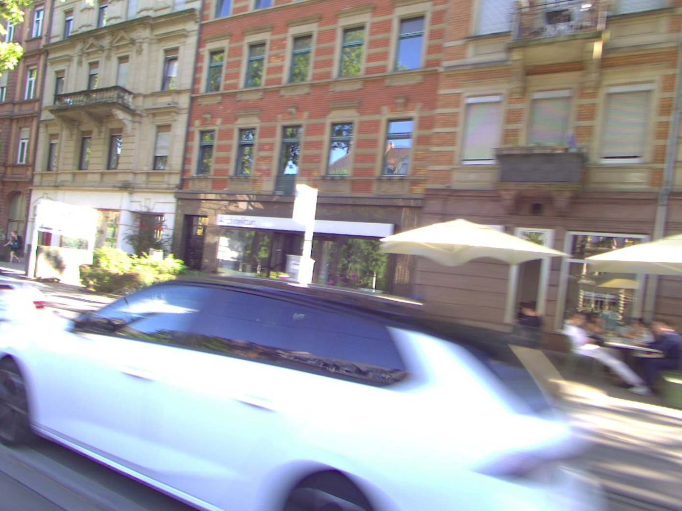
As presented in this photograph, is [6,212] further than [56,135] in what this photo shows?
Yes

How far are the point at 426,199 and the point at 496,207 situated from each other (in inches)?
86.1

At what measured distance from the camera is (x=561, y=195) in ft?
44.2

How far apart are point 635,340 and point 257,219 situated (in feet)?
42.5

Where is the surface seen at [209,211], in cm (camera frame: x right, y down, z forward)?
(-576, -185, 2064)

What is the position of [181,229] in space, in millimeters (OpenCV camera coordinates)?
(-7209, -1123, 21292)

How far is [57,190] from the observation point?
2560cm

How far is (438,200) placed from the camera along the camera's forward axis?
15965mm

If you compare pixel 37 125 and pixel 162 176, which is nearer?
pixel 162 176

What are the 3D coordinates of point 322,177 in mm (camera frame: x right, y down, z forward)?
(-716, -2797, 18073)

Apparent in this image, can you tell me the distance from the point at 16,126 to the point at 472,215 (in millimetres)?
27932

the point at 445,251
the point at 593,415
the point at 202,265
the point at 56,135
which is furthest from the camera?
the point at 56,135

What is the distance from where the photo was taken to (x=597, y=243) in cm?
1671

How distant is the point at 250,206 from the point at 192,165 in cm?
394

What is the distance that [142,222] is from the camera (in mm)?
23741

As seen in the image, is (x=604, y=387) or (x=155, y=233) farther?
(x=155, y=233)

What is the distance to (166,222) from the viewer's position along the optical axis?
853 inches

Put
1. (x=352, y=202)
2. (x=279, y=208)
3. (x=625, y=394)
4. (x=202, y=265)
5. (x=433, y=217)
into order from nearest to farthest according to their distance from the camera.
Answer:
(x=625, y=394) → (x=433, y=217) → (x=352, y=202) → (x=279, y=208) → (x=202, y=265)

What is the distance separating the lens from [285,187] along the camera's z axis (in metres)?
19.1

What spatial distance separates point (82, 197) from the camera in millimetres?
24421

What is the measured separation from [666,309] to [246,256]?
633 inches

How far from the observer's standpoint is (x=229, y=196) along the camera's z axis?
19929 mm

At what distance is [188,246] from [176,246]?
1.88 feet
